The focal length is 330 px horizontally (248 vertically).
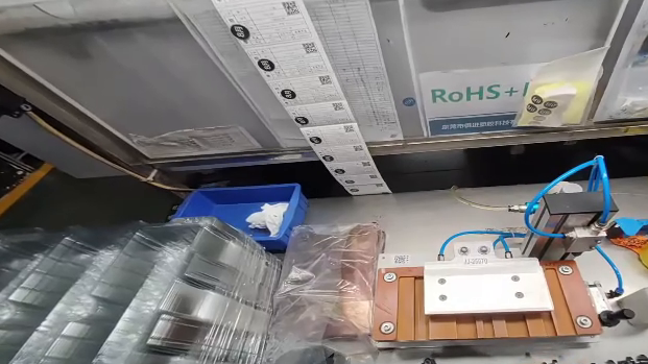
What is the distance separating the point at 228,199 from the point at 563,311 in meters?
0.739

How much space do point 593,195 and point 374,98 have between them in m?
0.358

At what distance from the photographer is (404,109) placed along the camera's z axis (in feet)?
1.708

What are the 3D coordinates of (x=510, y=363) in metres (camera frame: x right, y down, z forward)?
(0.276, 0.370, 0.416)

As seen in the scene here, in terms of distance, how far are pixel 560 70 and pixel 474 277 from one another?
1.296 feet

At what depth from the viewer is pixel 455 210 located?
659 millimetres

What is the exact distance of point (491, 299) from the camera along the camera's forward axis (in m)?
0.375

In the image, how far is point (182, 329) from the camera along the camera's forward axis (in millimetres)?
456

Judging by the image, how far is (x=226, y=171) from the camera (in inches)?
52.19

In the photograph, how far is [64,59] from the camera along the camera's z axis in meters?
0.584

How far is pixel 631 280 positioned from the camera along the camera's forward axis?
1.363 feet

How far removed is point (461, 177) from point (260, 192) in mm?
1300

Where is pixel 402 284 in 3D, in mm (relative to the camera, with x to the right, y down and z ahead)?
(114, 203, 467)

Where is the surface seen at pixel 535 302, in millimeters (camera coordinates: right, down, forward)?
(266, 205, 352)

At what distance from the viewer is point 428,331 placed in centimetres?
40.4

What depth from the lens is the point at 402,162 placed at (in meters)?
1.740

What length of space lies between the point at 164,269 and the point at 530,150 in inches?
66.84

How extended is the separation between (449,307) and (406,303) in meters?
0.069
